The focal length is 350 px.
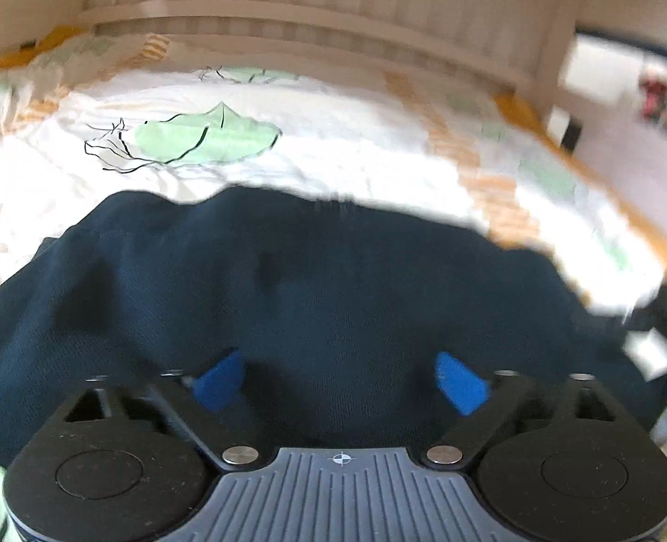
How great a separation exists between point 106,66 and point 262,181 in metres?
0.826

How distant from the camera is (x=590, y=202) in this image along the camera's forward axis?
20.84 inches

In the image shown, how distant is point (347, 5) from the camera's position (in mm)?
927

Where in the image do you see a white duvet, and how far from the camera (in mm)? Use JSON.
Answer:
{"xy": [345, 150], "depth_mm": 456}

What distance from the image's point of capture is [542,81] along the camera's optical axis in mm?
999

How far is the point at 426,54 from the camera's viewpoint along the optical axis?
1.027 metres

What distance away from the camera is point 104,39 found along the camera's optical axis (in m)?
0.789

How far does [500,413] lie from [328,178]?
0.343m

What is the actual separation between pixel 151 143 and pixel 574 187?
0.750m

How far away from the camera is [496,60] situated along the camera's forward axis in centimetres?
100.3

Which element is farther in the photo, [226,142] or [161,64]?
[161,64]

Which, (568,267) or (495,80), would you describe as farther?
(495,80)

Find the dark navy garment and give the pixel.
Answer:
[327, 299]

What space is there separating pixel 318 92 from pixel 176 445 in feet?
2.289

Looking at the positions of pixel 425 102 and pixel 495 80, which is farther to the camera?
pixel 495 80

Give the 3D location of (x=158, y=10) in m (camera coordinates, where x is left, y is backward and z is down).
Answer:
(0.622, -0.835, -0.919)

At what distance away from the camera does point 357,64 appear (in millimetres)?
999

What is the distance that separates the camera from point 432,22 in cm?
95.7

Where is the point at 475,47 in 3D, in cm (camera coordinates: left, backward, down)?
(-51.9, -100.4, -83.1)
